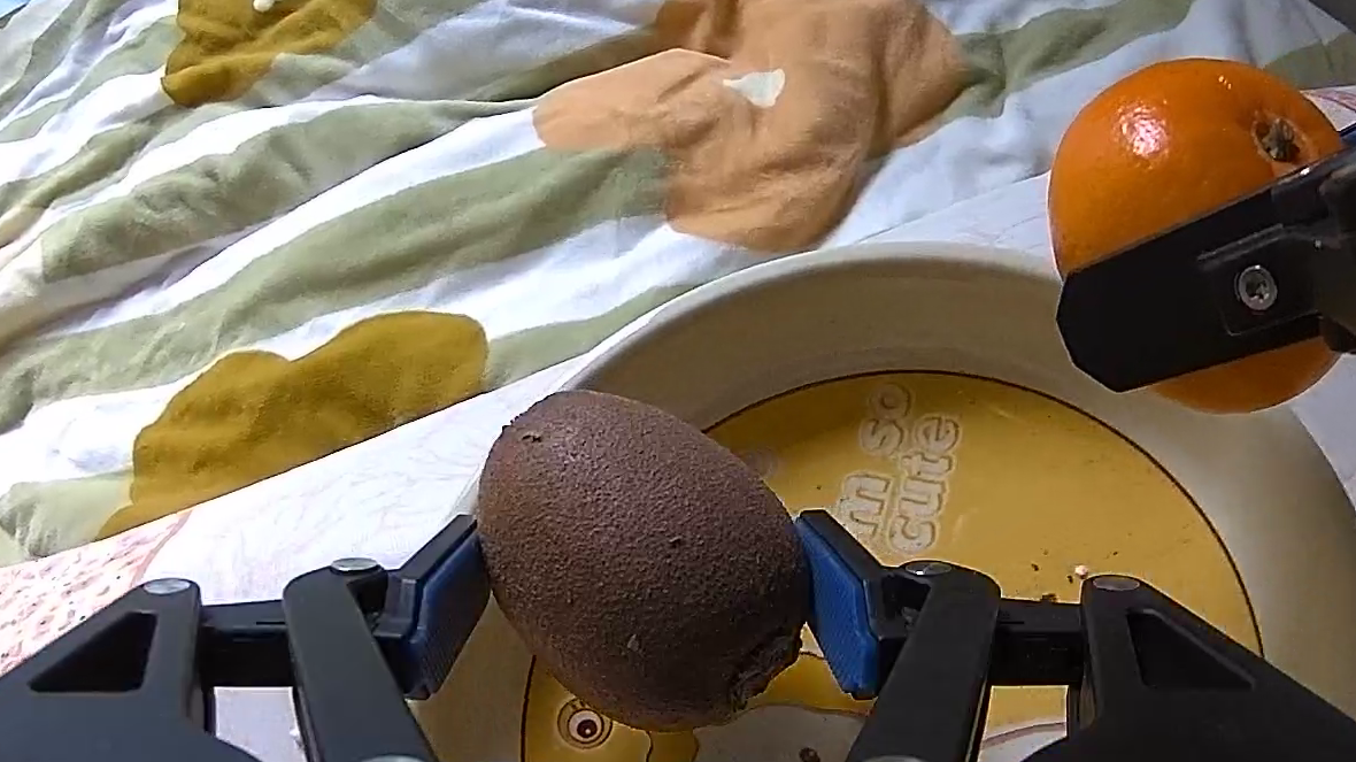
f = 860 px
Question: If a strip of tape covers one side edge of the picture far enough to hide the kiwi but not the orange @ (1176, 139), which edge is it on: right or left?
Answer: Left.

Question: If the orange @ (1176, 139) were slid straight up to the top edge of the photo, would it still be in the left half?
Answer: No.

